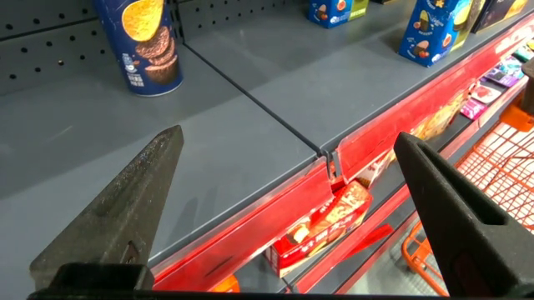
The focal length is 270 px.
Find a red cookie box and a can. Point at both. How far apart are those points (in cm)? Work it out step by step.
Red cookie box: pixel (330, 221), depth ≈ 57.8 cm
Can: pixel (136, 22), depth ≈ 24.1 cm
Difference across the image ≈ 36.2 cm
Depth difference = 57.8 - 24.1 = 33.7 cm
Total distance = √(difference across the image² + depth difference²) = √(36.2² + 33.7²) = 49.5 cm
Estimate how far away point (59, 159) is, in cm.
23.7
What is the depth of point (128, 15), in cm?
23.6
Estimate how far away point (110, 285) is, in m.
0.063
